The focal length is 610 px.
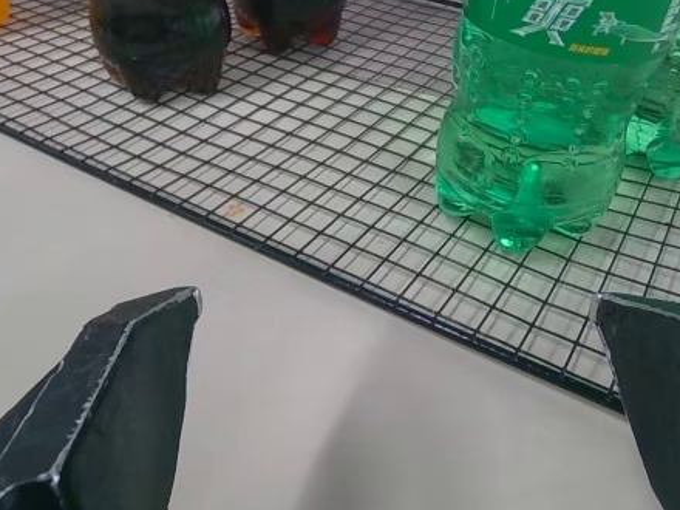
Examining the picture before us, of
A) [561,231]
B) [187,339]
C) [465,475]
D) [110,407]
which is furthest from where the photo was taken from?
[561,231]

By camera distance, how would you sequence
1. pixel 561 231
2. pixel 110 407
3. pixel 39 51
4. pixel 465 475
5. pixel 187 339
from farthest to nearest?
pixel 39 51, pixel 561 231, pixel 465 475, pixel 187 339, pixel 110 407

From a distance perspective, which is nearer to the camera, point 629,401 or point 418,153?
point 629,401

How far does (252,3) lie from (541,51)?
199mm

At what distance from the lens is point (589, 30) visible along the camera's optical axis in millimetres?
162

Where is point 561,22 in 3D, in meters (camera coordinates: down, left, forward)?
(-0.064, -0.061, 0.163)

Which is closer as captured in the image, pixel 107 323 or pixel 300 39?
pixel 107 323

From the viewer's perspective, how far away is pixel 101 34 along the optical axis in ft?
0.866

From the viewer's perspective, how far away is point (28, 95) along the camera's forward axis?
0.286 meters

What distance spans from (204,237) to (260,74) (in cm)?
14.0

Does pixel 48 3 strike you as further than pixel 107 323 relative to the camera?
Yes

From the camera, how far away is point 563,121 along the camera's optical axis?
0.187m

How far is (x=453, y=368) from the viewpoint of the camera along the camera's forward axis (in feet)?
0.576

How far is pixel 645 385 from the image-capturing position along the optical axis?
8.8 centimetres

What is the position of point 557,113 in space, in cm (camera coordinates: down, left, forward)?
(-4.4, -6.7, 18.6)

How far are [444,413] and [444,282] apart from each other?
5.1 cm

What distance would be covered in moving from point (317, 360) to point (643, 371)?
3.97 inches

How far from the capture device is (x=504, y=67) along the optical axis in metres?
0.182

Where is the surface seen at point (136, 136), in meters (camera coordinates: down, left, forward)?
(-0.051, 0.087, 0.261)

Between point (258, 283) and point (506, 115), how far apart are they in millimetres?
95

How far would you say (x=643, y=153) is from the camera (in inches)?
10.42

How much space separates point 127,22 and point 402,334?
179 mm

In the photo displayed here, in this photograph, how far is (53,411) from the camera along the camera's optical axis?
0.065m
